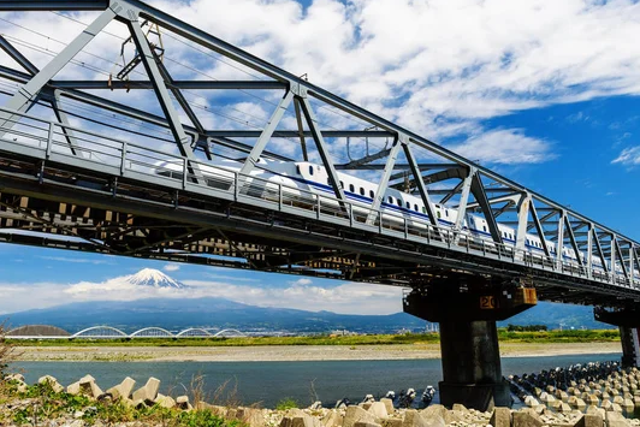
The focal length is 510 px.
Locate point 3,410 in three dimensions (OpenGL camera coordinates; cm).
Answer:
(-741, -461, -1181)

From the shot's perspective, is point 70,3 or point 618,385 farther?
point 618,385

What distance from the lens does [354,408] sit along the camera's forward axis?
17905mm

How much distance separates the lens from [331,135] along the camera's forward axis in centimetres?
2610

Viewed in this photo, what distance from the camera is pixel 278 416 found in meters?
20.1

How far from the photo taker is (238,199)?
1586 cm

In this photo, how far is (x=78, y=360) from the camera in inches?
2986

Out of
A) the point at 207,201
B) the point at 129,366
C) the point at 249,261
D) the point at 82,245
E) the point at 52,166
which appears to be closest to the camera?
the point at 52,166

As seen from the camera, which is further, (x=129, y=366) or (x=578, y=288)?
(x=129, y=366)

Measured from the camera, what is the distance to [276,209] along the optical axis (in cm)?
1692

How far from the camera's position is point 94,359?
78618 millimetres

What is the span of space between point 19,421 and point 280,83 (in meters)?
14.1

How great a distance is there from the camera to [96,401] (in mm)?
15443

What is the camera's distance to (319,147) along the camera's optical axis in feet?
67.4

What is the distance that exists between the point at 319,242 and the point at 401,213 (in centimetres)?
1218

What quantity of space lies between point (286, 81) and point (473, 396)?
21305 millimetres

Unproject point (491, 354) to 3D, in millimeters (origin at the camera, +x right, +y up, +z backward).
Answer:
(10356, -8505, -31228)

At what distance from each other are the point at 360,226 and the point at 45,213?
11416 millimetres

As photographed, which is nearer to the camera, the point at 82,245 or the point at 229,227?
the point at 229,227

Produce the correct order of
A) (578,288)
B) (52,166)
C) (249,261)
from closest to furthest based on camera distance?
1. (52,166)
2. (249,261)
3. (578,288)

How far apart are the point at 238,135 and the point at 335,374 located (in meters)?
38.8

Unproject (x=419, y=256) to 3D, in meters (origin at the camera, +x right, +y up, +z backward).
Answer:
(4.69, -2.05, -24.32)

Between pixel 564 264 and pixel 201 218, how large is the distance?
33.7 metres
